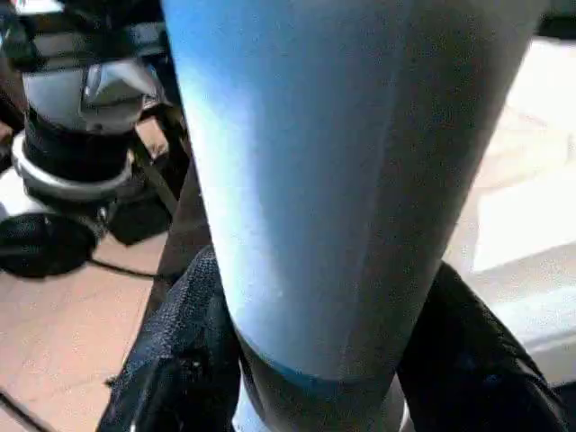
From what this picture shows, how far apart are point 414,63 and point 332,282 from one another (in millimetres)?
33

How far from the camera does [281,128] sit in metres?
0.042

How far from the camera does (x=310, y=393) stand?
75 mm

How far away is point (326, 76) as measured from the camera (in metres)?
0.037

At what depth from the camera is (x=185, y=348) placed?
2.49 inches

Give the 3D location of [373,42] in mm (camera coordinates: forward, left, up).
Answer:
(35, -8, 18)

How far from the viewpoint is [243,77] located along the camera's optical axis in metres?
0.040

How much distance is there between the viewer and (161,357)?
0.200ft

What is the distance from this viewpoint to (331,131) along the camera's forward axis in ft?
0.134

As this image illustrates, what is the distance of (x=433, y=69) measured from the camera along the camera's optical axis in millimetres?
37

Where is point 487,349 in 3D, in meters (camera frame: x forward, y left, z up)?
(0.064, -0.036, -0.023)

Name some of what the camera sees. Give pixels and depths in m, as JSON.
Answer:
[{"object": "leg", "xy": [333, 179], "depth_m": 0.044}]

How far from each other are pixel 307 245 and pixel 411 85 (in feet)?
0.082

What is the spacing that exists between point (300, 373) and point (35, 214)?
0.263m
